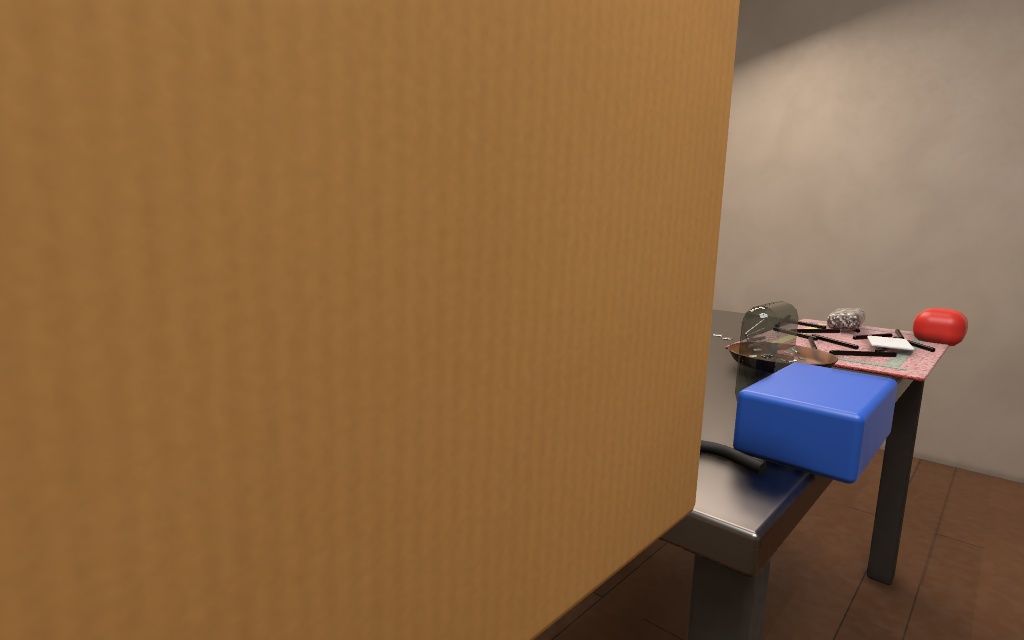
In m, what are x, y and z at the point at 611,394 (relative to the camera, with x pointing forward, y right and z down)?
(0.350, 0.062, 0.046)

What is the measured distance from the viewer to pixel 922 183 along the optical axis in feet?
8.972

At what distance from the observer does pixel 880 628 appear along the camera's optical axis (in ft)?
5.280

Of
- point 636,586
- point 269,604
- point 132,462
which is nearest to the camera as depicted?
point 132,462

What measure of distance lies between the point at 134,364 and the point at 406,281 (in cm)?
9.5

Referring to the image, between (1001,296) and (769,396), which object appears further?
(1001,296)

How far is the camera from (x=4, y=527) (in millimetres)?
140

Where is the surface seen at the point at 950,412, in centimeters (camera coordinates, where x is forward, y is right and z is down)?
(275.4, 213.3, 45.0)

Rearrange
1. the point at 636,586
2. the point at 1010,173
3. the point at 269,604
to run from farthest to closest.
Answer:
1. the point at 1010,173
2. the point at 636,586
3. the point at 269,604

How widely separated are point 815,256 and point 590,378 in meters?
3.206

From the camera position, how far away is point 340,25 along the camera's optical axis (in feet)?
0.615

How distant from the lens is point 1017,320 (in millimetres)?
2556

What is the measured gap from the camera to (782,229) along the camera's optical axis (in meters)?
3.177

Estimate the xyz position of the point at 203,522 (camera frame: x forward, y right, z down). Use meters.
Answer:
(0.175, -0.096, 0.063)

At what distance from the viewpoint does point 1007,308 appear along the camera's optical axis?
2575 millimetres

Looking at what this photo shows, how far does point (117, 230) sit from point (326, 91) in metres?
0.077

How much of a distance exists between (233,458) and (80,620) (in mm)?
54

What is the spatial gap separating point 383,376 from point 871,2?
3.535 m

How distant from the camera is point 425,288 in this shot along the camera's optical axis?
22.9 cm

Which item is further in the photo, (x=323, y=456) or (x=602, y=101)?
(x=602, y=101)

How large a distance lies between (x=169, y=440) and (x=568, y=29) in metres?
0.243

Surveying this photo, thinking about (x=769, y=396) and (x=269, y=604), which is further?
(x=769, y=396)

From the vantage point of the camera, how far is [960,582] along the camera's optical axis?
1.836m
